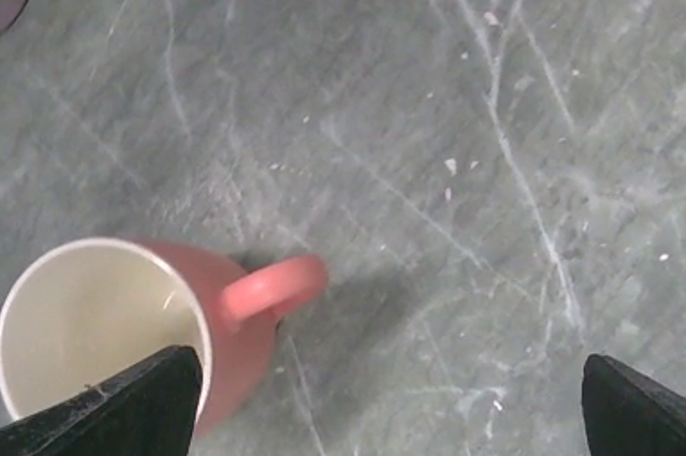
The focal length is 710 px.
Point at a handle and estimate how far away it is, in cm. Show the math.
Location: (282, 286)
Opposite edges: (229, 314), (325, 266)
Span in pixels = sqrt((325 - 229)**2 + (314 - 266)**2) = 107 px
Physical span ~ 3.8 cm
Distance from the camera = focal length * physical span / span in pixels = 710 * 3.8 / 107 = 25.2 cm
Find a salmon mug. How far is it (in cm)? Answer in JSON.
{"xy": [99, 304], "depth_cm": 29.4}
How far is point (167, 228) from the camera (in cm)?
34.4
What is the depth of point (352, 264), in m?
0.330
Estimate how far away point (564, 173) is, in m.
0.312
